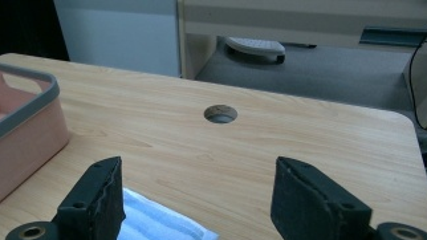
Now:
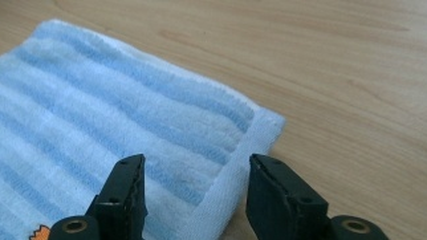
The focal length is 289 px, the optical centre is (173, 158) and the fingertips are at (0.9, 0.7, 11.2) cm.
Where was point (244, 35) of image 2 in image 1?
[204, 182]
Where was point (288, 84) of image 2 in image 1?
[226, 212]
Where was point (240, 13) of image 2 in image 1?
[202, 168]
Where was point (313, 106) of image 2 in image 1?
[239, 224]
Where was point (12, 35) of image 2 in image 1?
[70, 182]
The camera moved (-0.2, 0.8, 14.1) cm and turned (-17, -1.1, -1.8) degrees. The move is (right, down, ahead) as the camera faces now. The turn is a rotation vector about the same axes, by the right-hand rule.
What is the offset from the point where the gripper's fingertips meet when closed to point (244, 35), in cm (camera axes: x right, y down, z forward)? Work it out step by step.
Match in image 1: (204, 182)
Lens distortion: small
With the camera's turn undone = (204, 182) rotated by (17, 1.1, 1.8) degrees = (211, 96)
Disparity in y = 96 - 35 = 61 px
Pixels from centre = 96 - 158 = -62 px
Depth = (focal length * move down - pixels from centre * move ahead) / disparity = (289 * 0.8 - (-62) * 14.1) / 61 = (231.2 - (-874.2)) / 61 = 1105.4 / 61 = 18.1 cm
Right of the camera ≈ 4.5 cm
Down from the camera ≈ -7.8 cm
From the fingertips = (right, down, depth) - fingertips = (4.5, -7.8, 18.1) - (0.9, 0.7, 11.2) = (3.6, -8.5, 6.9) cm
Is that point where the fingertips would close? no
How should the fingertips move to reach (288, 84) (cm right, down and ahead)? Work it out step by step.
Match in image 1: (226, 212)
Lens distortion: small
With the camera's turn undone = (226, 212) rotated by (17, 1.1, 1.8) degrees = (231, 127)
Disparity in x = 231 - 288 = -57 px
Pixels from centre = 231 - 173 = 58 px
Depth = (focal length * move right - pixels from centre * move ahead) / disparity = (289 * (-0.2) - 58 * 14.1) / (-57) = (-57.8 - 817.8) / (-57) = -875.6 / (-57) = 15.4 cm
Right of the camera = (x - centre x) * depth / focal length = (288 - 173) * 15.4 / 289 = 6.1 cm
Down from the camera = (y - centre y) * depth / focal length = (84 - 158) * 15.4 / 289 = -3.9 cm
From the fingertips = (right, down, depth) - fingertips = (6.1, -3.9, 15.4) - (0.9, 0.7, 11.2) = (5.2, -4.6, 4.2) cm
Is that point where the fingertips would close? no
